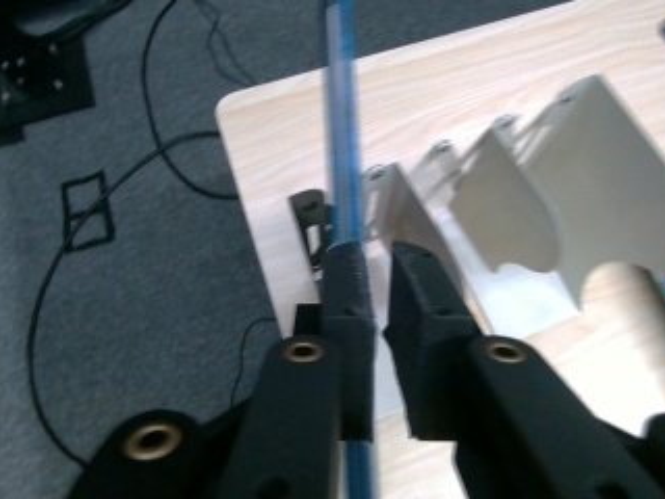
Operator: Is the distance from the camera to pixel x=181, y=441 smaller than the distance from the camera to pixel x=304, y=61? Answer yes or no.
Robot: yes
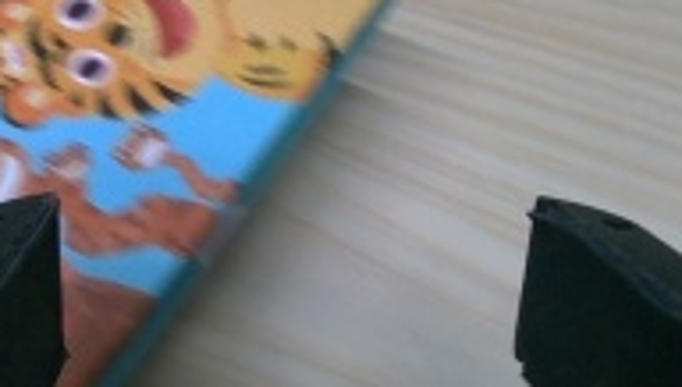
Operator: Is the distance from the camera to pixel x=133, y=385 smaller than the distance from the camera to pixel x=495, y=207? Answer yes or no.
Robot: yes
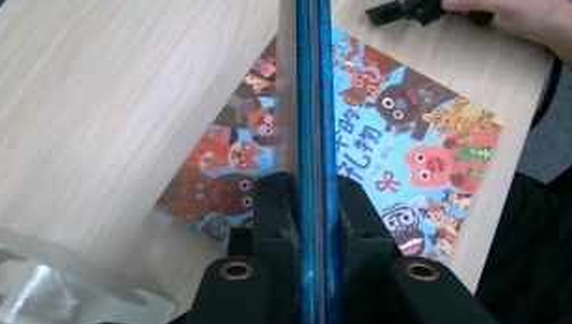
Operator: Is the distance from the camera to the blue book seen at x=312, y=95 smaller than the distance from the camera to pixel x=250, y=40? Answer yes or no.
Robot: yes
